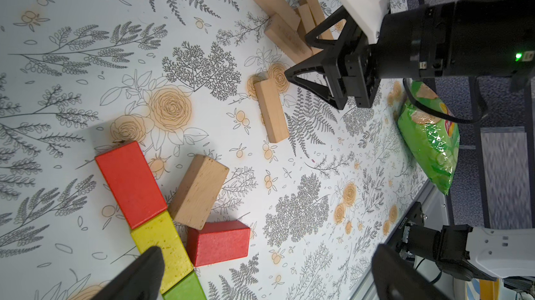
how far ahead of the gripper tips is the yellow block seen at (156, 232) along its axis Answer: 0.060 meters.
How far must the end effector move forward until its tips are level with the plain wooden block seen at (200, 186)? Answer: 0.095 meters.
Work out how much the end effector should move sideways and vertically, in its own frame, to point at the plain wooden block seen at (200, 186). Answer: Left by 0.059 meters; down by 0.042 meters.
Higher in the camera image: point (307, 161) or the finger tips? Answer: Point (307, 161).
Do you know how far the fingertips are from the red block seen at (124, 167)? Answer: 0.130 meters.
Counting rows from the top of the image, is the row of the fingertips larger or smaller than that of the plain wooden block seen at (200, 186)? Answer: Larger.
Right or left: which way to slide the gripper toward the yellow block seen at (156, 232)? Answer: Left.
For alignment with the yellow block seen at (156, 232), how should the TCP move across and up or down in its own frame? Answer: Left by 0.089 meters; down by 0.059 meters.
